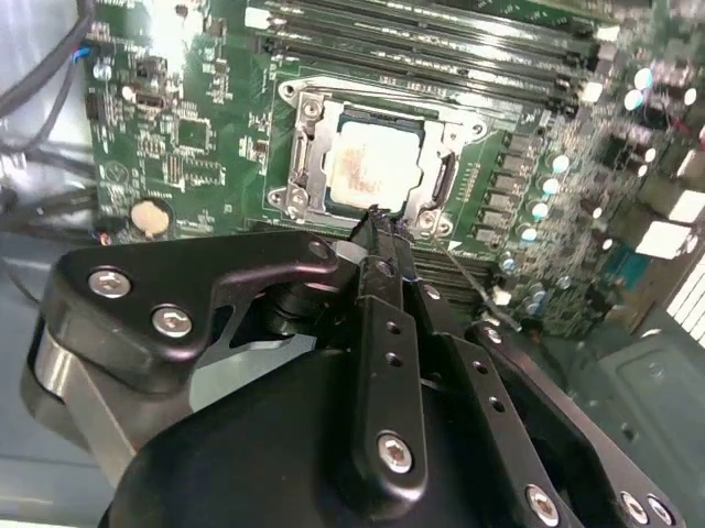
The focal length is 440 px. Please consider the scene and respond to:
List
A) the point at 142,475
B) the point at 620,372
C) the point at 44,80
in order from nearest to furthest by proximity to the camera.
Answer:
the point at 142,475 → the point at 44,80 → the point at 620,372

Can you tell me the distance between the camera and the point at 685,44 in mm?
196

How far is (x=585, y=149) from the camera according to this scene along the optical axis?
0.221 m

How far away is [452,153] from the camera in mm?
220

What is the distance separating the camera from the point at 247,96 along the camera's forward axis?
0.209 m

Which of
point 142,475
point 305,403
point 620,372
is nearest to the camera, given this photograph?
point 142,475

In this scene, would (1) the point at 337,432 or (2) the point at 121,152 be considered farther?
(2) the point at 121,152

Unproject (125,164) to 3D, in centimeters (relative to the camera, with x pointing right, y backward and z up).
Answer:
(-11.8, -22.7, 5.1)

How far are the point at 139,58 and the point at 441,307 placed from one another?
0.598ft

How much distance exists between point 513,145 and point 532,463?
0.176 meters

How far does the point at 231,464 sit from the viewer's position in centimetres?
5.7

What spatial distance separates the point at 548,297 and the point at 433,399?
8.22 inches

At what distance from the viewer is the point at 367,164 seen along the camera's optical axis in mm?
218

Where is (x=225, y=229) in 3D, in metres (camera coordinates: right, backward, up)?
(-0.070, -0.246, 0.018)

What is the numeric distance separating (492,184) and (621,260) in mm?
94

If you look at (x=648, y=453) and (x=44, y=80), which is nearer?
(x=44, y=80)

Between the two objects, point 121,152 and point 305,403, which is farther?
point 121,152

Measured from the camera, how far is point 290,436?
0.065 metres

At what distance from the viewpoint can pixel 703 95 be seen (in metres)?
0.203

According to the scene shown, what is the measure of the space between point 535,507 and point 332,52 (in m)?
0.191

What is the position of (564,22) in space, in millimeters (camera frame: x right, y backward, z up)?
(94, -191, 106)

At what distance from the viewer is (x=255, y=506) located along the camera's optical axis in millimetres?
54

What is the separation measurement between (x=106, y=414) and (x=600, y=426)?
9.06 inches
